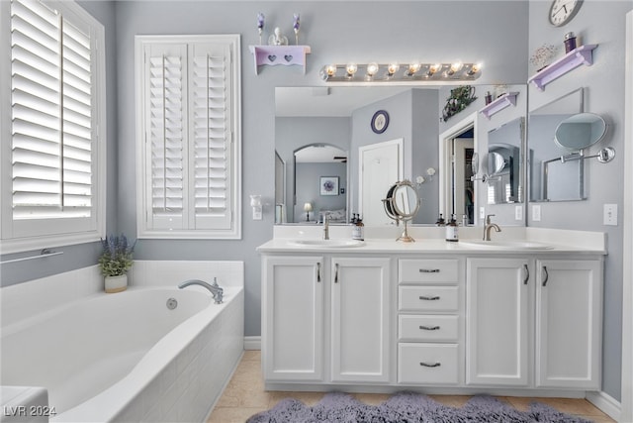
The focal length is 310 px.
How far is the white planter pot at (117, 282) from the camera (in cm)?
219.9
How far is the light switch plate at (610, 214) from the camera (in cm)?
163.7
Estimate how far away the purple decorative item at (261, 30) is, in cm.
224.7
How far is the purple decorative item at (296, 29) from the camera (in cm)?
227.2
